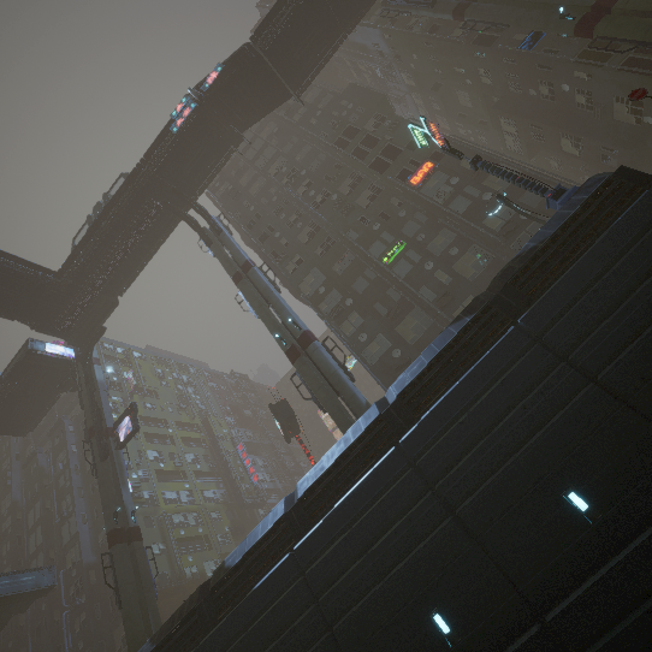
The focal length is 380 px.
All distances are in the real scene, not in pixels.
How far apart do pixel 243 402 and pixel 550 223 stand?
2811 inches

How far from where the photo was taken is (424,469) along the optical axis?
1360 cm

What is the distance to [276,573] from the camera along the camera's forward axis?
15.4 m

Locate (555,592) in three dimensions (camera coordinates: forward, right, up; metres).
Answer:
(11.02, 6.23, -7.24)

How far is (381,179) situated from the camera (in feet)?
108

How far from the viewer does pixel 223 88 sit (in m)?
29.5

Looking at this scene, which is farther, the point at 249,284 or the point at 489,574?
the point at 249,284

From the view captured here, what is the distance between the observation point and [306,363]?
2324 cm

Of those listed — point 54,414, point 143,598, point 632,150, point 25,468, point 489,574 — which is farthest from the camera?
point 54,414

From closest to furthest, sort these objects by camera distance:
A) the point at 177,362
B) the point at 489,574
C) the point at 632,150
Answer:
1. the point at 489,574
2. the point at 632,150
3. the point at 177,362

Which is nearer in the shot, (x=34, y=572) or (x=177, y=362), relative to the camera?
(x=34, y=572)

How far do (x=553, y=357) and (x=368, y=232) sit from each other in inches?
815

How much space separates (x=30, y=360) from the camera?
3475 centimetres

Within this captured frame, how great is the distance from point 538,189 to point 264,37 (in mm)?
23245

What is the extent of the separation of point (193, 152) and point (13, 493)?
49249mm

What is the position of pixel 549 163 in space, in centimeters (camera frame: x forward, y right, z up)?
(3711, 2151, 1585)

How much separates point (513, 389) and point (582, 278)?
14.0ft

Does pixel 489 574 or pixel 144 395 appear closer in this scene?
pixel 489 574

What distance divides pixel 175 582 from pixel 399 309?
3470cm

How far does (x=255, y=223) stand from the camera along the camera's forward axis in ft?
130

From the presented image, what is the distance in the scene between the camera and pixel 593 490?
11223 mm

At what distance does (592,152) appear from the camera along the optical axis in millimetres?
29248

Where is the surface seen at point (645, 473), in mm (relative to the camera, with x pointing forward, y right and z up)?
(10760, 8553, -3922)
